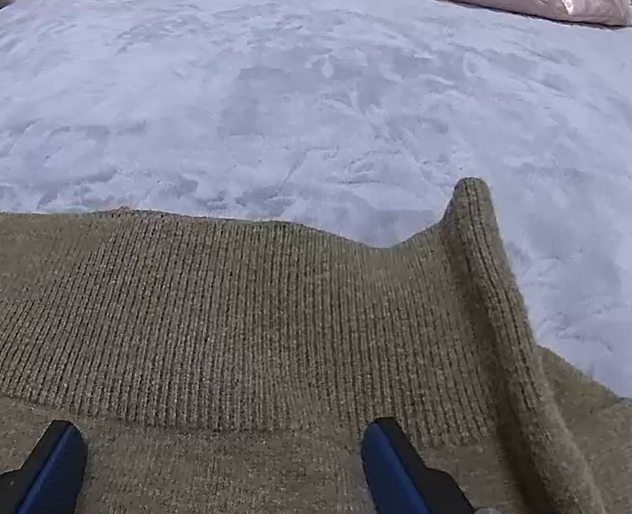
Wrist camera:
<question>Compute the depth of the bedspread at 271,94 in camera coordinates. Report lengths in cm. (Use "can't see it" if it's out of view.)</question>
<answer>23.2</answer>
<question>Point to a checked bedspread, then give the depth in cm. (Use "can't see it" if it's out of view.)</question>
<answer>can't see it</answer>
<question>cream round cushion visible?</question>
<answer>No</answer>
